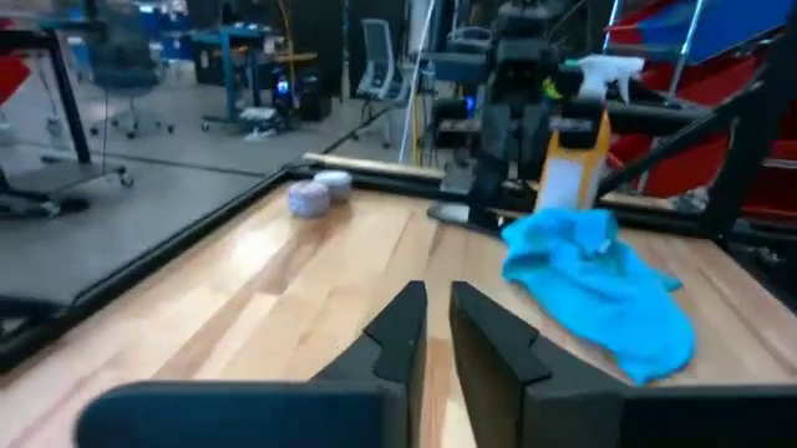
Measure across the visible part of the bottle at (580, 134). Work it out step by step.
True size ≈ 22.9 cm
Endpoints: (555, 207), (609, 56)
Size in pixels = √((609 - 555)² + (207 - 56)²) = 160 px
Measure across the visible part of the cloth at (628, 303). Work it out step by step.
True size ≈ 23.9 cm
Endpoints: (524, 217), (690, 354)
Size in pixels = √((690 - 524)² + (354 - 217)²) = 215 px
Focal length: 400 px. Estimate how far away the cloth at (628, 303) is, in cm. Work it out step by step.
Depth = focal length · true size / size in pixels = 400 · 23.9 / 215 = 44.5 cm
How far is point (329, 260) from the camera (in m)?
0.507
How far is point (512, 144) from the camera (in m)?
0.449
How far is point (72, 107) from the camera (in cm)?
249.1
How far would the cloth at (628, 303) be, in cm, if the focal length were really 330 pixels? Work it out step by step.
Depth = focal length · true size / size in pixels = 330 · 23.9 / 215 = 36.7 cm
